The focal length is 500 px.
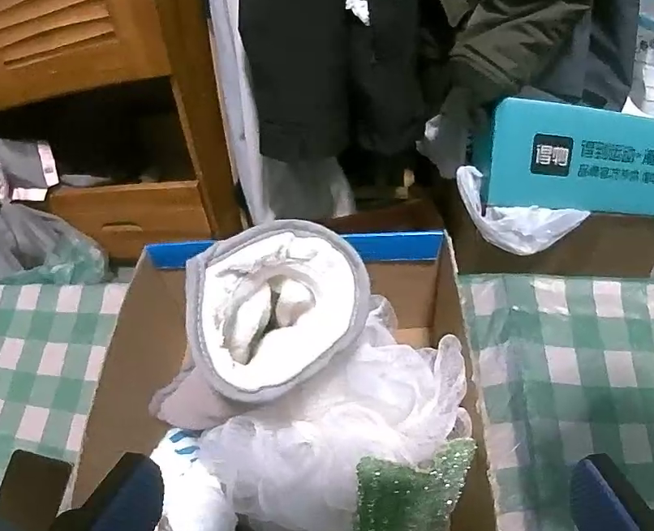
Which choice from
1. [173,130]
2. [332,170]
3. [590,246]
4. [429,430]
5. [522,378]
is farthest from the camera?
[173,130]

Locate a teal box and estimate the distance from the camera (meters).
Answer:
[603, 164], 0.536 meters

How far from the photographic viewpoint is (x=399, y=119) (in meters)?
0.60

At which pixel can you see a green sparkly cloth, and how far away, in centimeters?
(408, 521), 19.8 centimeters

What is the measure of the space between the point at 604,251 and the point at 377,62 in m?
0.41

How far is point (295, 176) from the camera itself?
812 mm

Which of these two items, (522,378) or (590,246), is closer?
(522,378)

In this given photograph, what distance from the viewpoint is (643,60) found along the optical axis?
51.2 cm

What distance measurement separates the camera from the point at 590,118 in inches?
20.14

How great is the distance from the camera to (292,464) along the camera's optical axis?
0.22m

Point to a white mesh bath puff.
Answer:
[335,456]

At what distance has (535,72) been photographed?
1.669ft

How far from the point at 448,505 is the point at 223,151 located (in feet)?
2.49

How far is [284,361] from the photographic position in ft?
0.70

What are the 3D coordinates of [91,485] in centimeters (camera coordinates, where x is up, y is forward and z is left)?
(-12.3, 24.6, 14.0)

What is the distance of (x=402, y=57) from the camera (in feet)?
1.84

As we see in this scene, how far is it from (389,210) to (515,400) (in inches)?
20.99

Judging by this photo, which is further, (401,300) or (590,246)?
(590,246)

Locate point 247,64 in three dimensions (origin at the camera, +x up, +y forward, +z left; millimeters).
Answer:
(271, 625, 108)

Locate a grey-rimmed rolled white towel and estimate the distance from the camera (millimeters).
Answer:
[278, 310], 267 millimeters

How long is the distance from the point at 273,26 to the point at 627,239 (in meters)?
0.55
